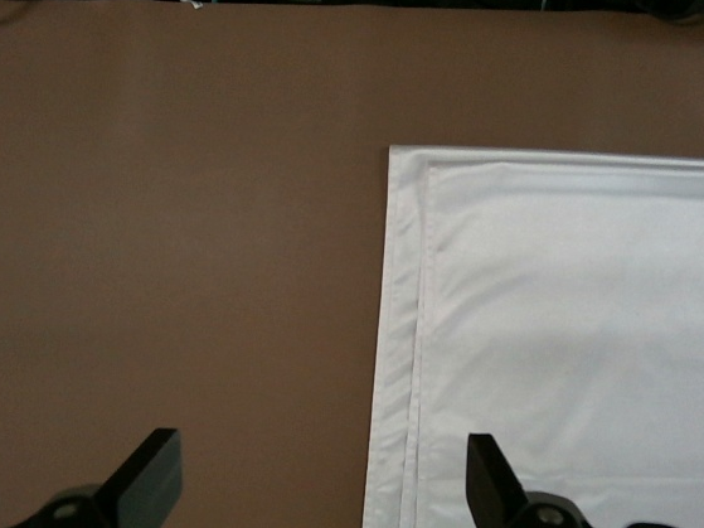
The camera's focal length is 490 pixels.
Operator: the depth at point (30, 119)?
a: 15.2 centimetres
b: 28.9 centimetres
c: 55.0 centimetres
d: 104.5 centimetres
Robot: c
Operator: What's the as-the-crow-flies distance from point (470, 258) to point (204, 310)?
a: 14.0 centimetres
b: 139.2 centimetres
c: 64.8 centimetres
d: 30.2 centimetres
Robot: d
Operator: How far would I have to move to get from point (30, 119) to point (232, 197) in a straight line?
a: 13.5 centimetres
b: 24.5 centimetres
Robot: b
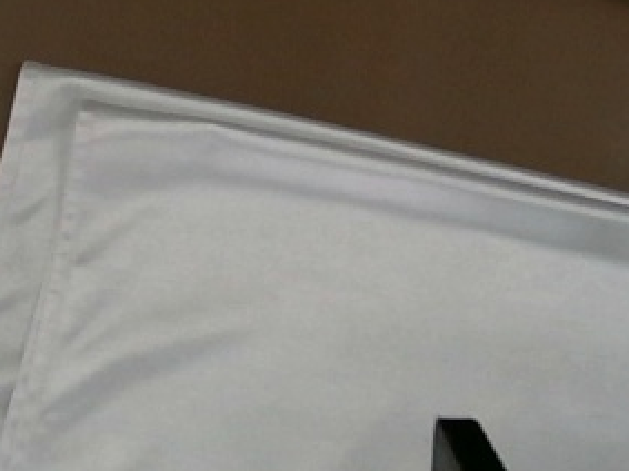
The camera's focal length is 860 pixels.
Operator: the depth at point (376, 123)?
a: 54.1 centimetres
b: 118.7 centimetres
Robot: a
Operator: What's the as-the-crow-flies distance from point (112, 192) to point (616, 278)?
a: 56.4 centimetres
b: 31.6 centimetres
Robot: b
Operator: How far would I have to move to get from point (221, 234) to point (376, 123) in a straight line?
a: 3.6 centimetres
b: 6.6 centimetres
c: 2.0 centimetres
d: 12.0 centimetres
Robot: d
